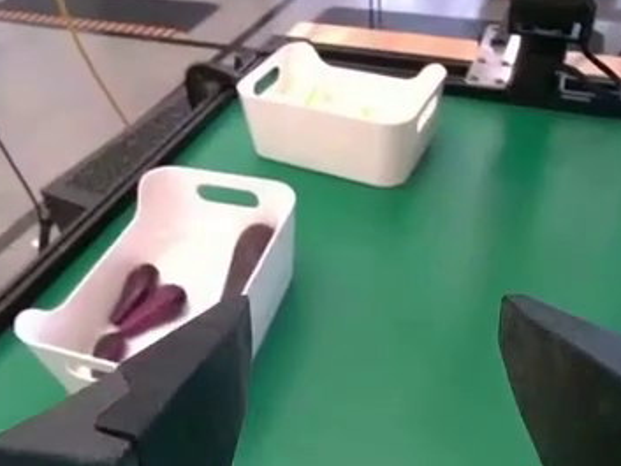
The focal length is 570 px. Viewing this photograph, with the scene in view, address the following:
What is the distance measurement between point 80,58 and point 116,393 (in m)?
3.348

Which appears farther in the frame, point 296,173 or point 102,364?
point 296,173

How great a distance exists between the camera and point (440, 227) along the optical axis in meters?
0.535

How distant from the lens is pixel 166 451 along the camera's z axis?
0.218 feet

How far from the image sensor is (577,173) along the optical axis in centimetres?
58.4

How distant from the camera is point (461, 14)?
3.071 m

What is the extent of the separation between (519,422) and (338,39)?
0.657 meters

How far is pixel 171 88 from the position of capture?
8.902 ft

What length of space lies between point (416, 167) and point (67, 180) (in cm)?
77.7

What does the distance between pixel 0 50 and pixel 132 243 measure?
3321 millimetres

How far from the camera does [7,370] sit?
0.445 metres

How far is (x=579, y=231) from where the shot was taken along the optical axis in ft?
1.698

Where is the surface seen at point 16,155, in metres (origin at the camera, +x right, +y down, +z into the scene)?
(-1.201, -0.318, 2.347)

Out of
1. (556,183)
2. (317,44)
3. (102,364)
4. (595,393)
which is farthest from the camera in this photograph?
(317,44)

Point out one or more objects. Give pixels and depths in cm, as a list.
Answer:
- narrow white bin [336,146]: 57.2 cm

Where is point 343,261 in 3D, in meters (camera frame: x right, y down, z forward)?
(0.030, 0.025, 0.511)

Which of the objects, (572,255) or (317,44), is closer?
(572,255)

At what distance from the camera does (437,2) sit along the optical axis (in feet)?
10.581
